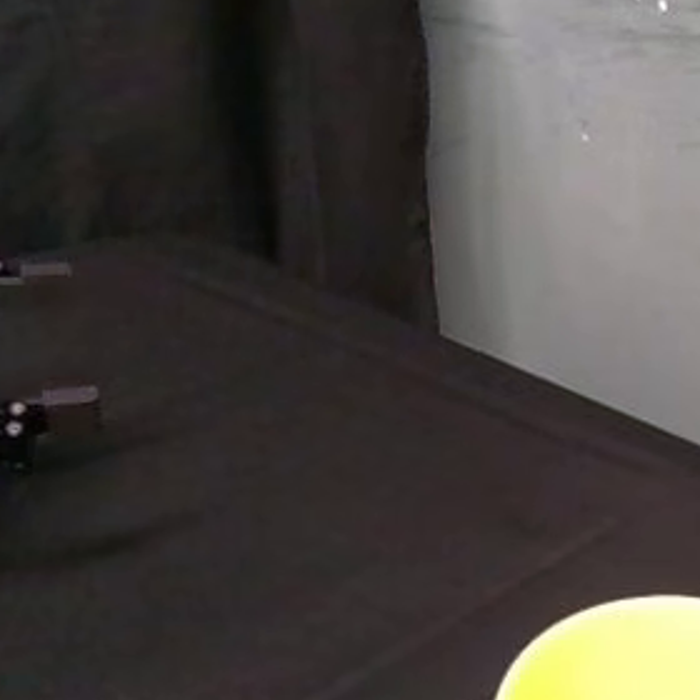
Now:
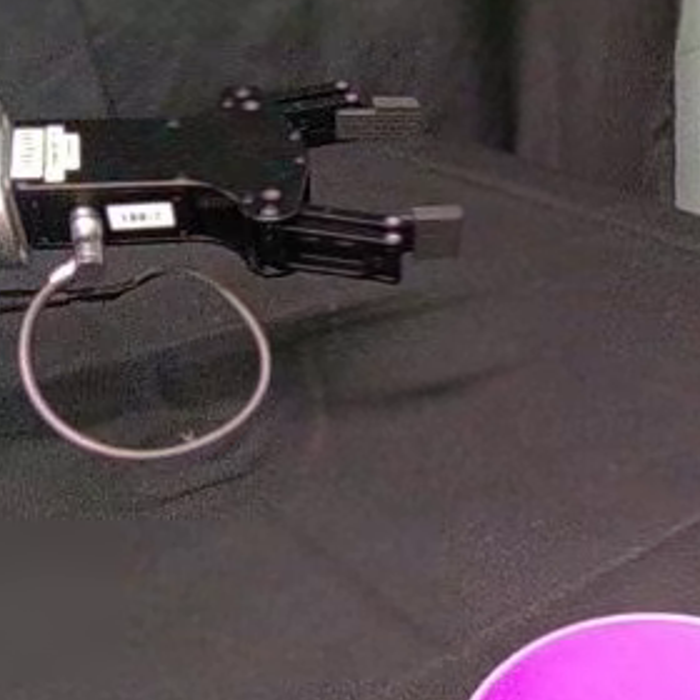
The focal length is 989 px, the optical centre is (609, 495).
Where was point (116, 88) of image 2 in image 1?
out of view
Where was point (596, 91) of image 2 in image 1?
[353, 188]
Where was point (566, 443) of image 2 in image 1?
[226, 608]
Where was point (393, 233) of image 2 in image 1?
[16, 423]
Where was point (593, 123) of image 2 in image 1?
[353, 219]
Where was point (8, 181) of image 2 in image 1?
out of view
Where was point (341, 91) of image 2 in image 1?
out of view
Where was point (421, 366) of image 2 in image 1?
[100, 519]
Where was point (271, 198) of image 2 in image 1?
out of view
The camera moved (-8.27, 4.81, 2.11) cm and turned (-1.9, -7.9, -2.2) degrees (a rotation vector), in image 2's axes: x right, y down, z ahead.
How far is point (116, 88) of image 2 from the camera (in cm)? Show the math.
Match in image 1: out of view, so can't triangulate
Depth by eye: about 69.9 cm
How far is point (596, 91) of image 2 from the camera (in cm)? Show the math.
Match in image 1: (353, 188)
Lens distortion: small
Without the rotation = (353, 188) rotated by (1.9, 7.9, 2.2) degrees = (505, 153)
Disparity in x = 505 - 596 = -91 px
Pixels from centre = 505 - 609 = -104 px
Depth = (focal length * move right - pixels from centre * move ahead) / disparity = (989 * (-8.27) - (-104) * 2.11) / (-91) = (-8179.03 - (-219.44)) / (-91) = -7959.59 / (-91) = 87.5 cm
